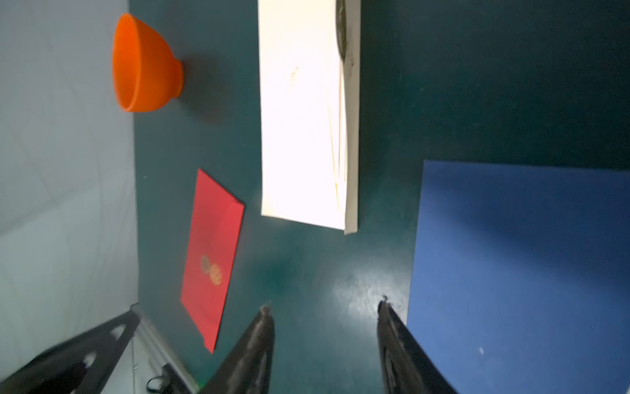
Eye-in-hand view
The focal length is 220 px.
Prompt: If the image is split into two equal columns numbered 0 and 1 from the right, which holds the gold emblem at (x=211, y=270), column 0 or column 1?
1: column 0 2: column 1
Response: 2

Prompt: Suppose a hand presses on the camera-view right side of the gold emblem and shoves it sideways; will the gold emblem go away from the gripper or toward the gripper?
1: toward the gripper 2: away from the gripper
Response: 2

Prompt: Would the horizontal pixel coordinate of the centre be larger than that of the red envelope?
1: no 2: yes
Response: 2

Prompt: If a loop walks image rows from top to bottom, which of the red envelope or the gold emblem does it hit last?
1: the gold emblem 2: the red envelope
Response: 1

